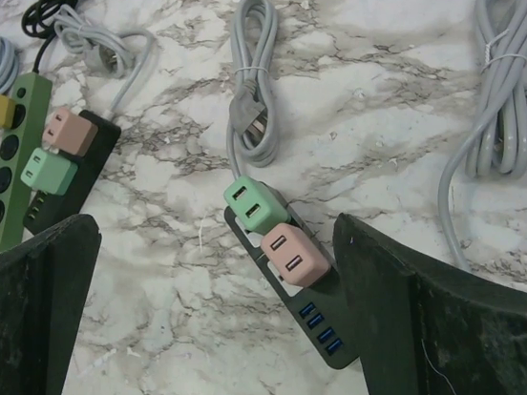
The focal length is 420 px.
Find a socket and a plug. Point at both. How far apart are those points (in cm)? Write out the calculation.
Socket: pixel (30, 94), depth ≈ 56.3 cm
Plug: pixel (254, 204), depth ≈ 30.7 cm
Offset across the image ≈ 31.7 cm
Depth offset = 56.3 - 30.7 = 25.6 cm
Total distance = √(offset across the image² + depth offset²) = √(31.7² + 25.6²) = 40.7 cm
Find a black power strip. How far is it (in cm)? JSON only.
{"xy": [52, 207], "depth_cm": 47.6}
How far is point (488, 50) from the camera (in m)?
0.308
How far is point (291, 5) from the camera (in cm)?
43.7
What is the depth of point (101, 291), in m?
0.449
